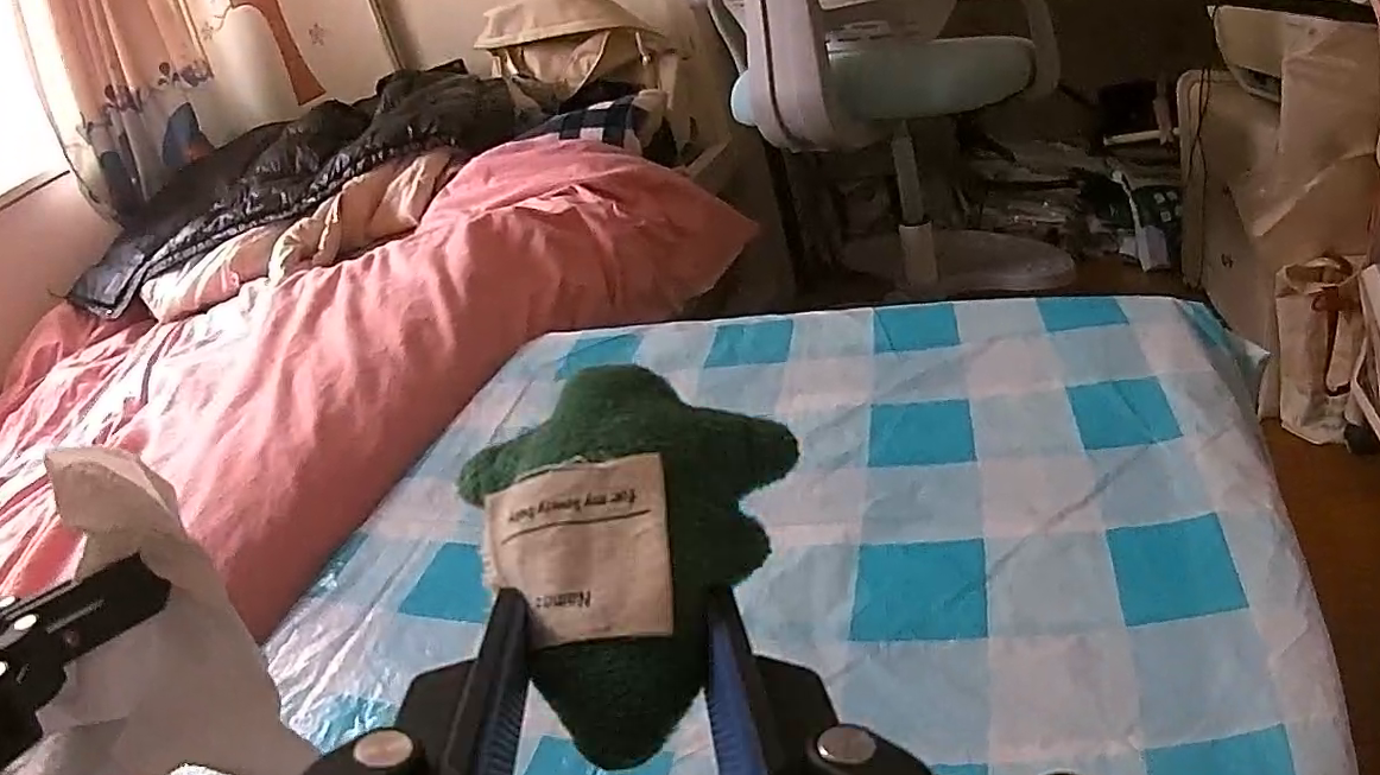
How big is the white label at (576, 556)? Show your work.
Actual size ≈ 3.0 cm
Edge pixels: (569, 464), (583, 641)
Apparent size = √((583 - 569)² + (641 - 464)²) = 178 px
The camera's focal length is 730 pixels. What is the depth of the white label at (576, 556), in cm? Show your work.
Distance = focal length × actual size / apparent size = 730 × 3.0 / 178 = 12.3 cm
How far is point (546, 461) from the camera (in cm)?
12.8
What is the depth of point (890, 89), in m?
0.685
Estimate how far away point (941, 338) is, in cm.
42.2
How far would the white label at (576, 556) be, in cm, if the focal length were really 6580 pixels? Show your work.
Distance = focal length × actual size / apparent size = 6580 × 3.0 / 178 = 110.9 cm
